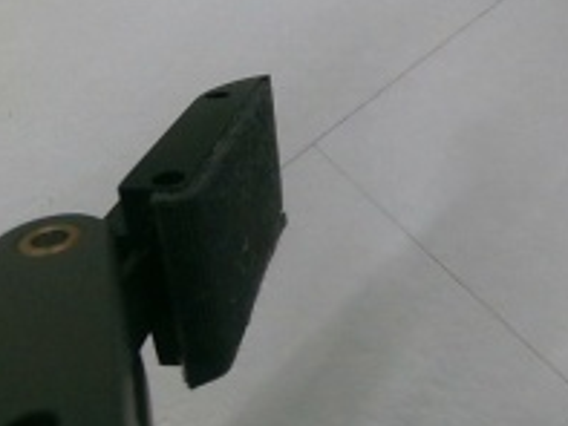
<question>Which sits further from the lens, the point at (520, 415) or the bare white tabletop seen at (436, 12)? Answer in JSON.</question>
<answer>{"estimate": "bare white tabletop seen at (436, 12)"}</answer>
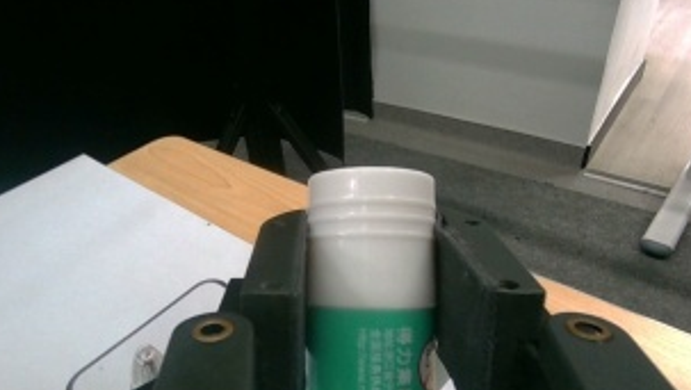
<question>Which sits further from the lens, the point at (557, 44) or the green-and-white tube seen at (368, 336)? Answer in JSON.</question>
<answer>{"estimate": "point at (557, 44)"}</answer>
